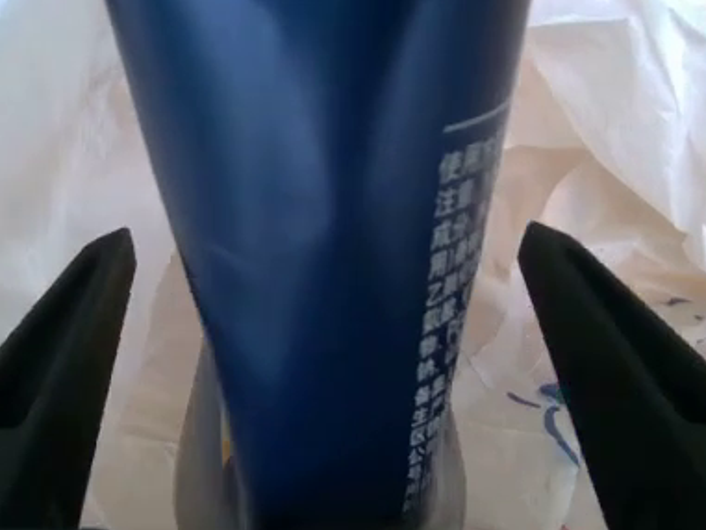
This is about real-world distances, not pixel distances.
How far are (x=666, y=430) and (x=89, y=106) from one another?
118mm

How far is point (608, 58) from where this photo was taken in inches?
6.90

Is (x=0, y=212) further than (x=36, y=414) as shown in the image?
Yes

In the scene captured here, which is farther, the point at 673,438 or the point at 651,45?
the point at 651,45

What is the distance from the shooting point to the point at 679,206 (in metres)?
0.193

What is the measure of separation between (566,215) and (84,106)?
166mm

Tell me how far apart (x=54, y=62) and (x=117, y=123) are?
2.5 centimetres

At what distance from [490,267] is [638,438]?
0.134m

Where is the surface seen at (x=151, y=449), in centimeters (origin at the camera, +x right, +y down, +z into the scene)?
(-5.1, 4.6, 14.9)

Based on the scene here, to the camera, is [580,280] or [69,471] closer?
[69,471]

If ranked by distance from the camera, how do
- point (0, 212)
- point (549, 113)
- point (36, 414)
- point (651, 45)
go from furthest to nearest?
point (549, 113), point (651, 45), point (0, 212), point (36, 414)

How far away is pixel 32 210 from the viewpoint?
0.363 feet

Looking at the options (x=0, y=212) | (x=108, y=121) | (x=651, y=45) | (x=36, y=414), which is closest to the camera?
(x=36, y=414)

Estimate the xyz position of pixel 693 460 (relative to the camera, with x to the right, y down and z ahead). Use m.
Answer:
(0.041, 0.024, 0.080)

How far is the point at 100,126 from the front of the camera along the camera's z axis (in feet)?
0.428

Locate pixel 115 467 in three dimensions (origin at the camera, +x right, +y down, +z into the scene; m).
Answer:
(-0.057, 0.049, 0.141)

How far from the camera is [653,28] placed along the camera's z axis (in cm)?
16.7

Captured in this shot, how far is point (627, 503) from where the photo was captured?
9.3cm

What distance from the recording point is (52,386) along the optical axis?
0.257 ft

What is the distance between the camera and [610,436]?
3.84 inches

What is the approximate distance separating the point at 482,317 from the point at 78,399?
0.493ft

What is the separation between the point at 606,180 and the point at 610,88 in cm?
3.8

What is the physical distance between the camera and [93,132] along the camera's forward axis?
12.8 centimetres
